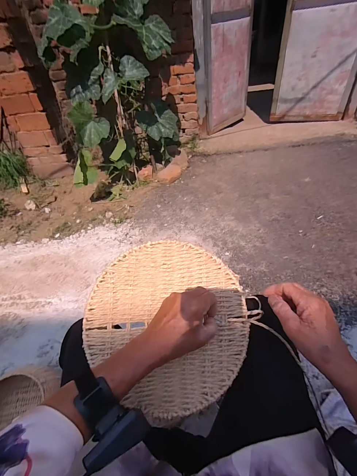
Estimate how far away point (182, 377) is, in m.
0.40
